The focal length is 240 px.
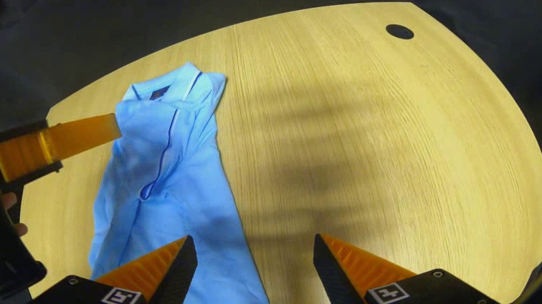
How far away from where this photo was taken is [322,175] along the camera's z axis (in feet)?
0.724

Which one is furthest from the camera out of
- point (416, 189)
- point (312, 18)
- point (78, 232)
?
point (312, 18)

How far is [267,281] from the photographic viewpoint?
0.594 ft

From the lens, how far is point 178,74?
32.7 centimetres

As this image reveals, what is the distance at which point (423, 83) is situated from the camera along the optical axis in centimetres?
24.4

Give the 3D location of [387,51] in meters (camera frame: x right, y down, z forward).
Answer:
(0.176, -0.164, 0.278)

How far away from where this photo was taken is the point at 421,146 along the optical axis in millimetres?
209

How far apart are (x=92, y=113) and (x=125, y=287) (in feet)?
1.465

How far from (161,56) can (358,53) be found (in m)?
0.365

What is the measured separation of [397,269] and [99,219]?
1.125 ft

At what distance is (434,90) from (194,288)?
1.249ft

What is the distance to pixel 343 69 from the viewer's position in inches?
10.90

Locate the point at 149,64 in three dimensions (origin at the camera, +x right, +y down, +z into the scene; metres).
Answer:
(-0.241, -0.201, 0.383)

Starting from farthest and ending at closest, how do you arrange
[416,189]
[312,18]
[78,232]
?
[312,18] → [78,232] → [416,189]

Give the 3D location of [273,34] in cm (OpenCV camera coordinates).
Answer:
(0.9, -22.3, 33.9)

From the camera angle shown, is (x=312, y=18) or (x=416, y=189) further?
(x=312, y=18)

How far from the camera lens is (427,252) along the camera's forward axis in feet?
0.518

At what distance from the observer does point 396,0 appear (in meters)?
0.327

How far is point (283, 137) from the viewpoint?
250 millimetres

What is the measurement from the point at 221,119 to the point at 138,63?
29.4 cm

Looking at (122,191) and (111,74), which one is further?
(111,74)

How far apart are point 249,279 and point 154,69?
1.374ft

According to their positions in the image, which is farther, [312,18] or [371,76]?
[312,18]
